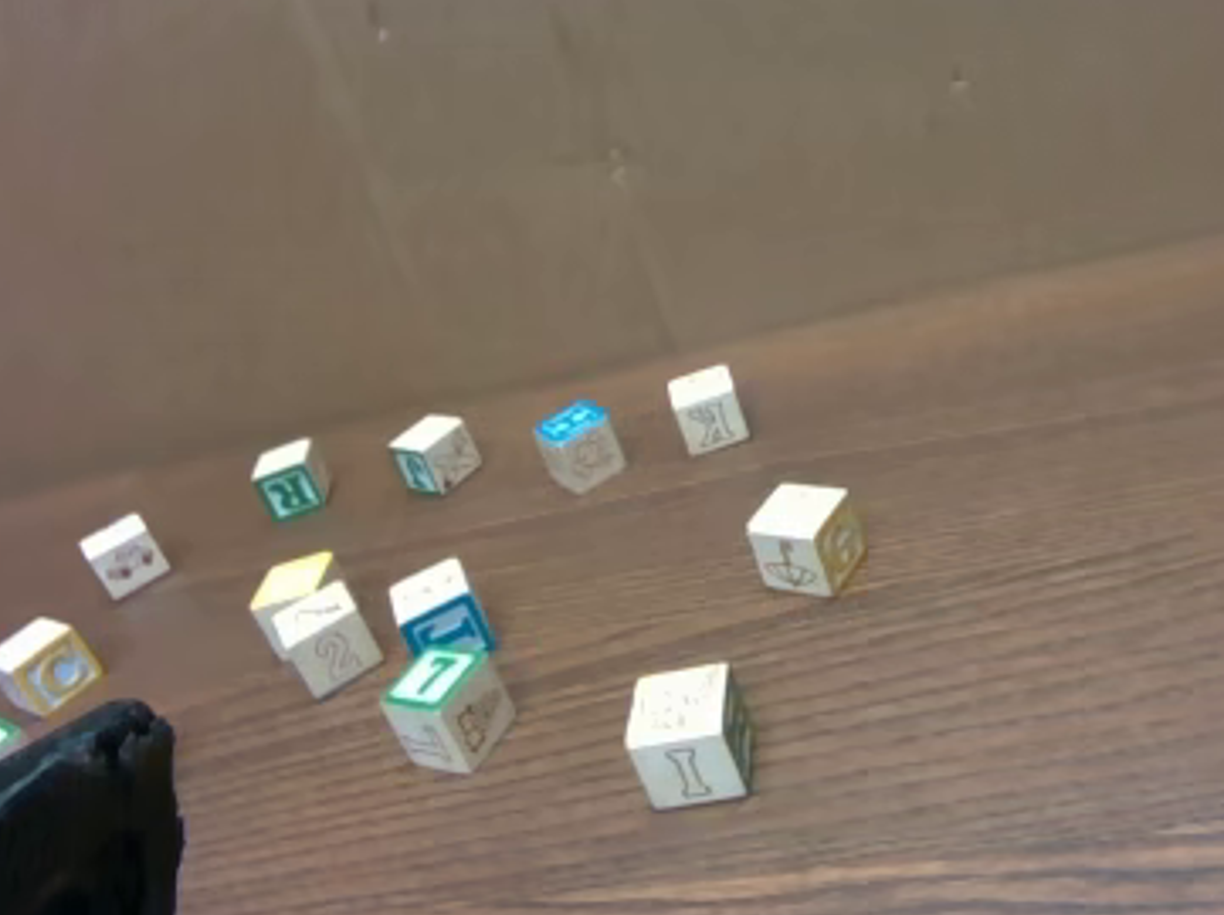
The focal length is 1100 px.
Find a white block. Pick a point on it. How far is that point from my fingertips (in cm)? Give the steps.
Where the fingertips would meet: at (748, 765), depth ~ 9.5 cm
White block: at (686, 733), depth ~ 32.6 cm
Forward = object depth - fingertip depth = 32.6 - 9.5 = 23.1 cm
Right of the fingertips ~ -1.9 cm
Down from the fingertips ~ 7.6 cm
Distance = sqrt(forward**2 + right**2 + down**2) = sqrt(23.1**2 + (-1.9)**2 + 7.6**2) = 24.4 cm
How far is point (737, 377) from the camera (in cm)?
60.6
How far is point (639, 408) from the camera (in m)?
0.610
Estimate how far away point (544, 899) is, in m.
0.325
